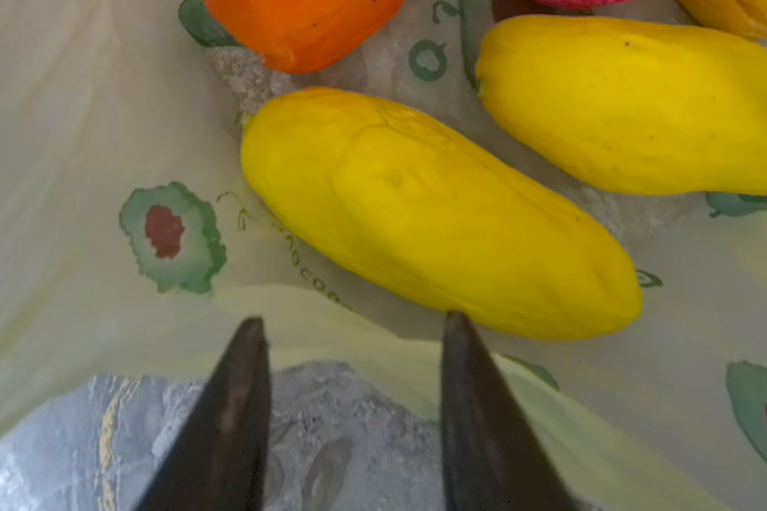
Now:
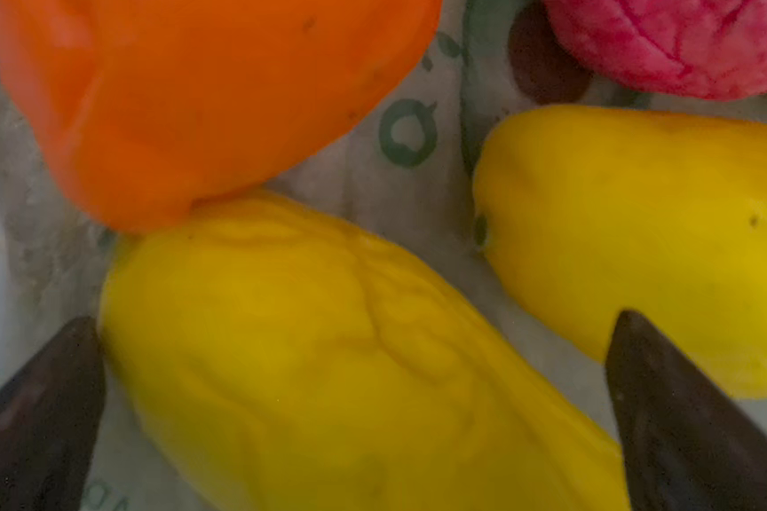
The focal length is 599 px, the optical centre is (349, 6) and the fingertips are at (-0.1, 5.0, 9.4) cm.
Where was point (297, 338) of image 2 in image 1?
[342, 124]
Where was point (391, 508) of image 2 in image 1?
[408, 192]
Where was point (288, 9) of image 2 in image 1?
out of view
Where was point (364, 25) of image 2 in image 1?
out of view
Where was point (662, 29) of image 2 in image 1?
out of view
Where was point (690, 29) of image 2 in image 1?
out of view
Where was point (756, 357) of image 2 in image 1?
[649, 131]
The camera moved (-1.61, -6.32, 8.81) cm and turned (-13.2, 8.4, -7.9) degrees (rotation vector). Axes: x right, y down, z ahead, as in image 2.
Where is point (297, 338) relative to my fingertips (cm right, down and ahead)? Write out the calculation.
Same point in image 1: (342, 124)
Lens distortion: small
Without the rotation = (342, 124) rotated by (13.2, -8.4, 7.9) degrees = (248, -23)
Disparity in y = -23 − 338 = -361 px
Pixels from centre = -23 − 6 = -29 px
Depth = (focal length × move down − pixels from centre × move ahead) ÷ disparity = (599 × (-6.32) − (-29) × 8.81) ÷ (-361) = (-3785.68 − (-255.49)) ÷ (-361) = -3530.19 ÷ (-361) = 9.8 cm
Right of the camera ≈ -0.9 cm
Down from the camera ≈ 5.1 cm
Offset = (right, down, depth) − fingertips = (-0.9, 5.1, 9.8) − (-0.1, 5.0, 9.4) = (-0.8, 0.1, 0.4) cm
Between the fingers? yes
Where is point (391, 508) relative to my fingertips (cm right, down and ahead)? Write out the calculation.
Same point in image 1: (408, 192)
Lens distortion: small
Without the rotation = (408, 192) rotated by (13.2, -8.4, 7.9) degrees = (304, 49)
Disparity in y = 49 − 508 = -459 px
Pixels from centre = 49 − 6 = 43 px
Depth = (focal length × move down − pixels from centre × move ahead) ÷ disparity = (599 × (-6.32) − 43 × 8.81) ÷ (-459) = (-3785.68 − 378.83) ÷ (-459) = -4164.51 ÷ (-459) = 9.1 cm
Right of the camera ≈ 0.6 cm
Down from the camera ≈ 7.2 cm
Offset = (right, down, depth) − fingertips = (0.6, 7.2, 9.1) − (-0.1, 5.0, 9.4) = (0.7, 2.2, -0.3) cm
Between the fingers? maybe
